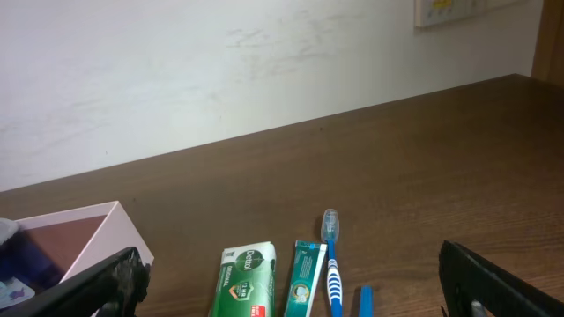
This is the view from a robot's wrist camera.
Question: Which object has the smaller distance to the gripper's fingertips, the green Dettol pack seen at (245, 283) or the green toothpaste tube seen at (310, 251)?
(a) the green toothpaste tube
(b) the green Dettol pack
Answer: b

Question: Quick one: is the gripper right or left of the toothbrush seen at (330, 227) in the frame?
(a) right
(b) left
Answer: b

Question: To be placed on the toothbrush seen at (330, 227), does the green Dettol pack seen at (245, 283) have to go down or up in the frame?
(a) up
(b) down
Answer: a

